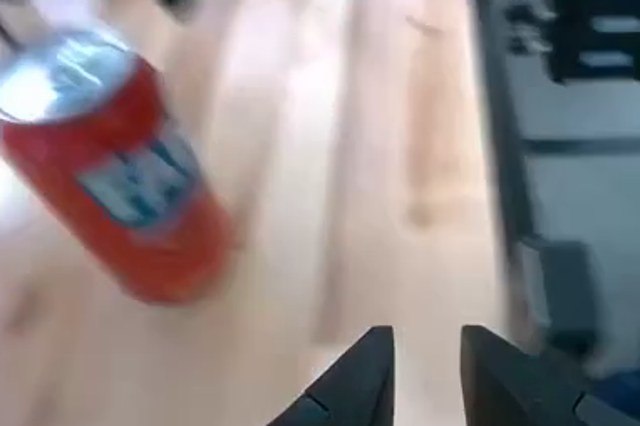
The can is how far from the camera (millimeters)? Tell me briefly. Along the camera's viewing axis, the can is 194 millimetres out.
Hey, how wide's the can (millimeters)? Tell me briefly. The span of the can from edge to edge is 59 millimetres.
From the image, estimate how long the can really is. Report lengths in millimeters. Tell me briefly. The overall length of the can works out to 124 millimetres.
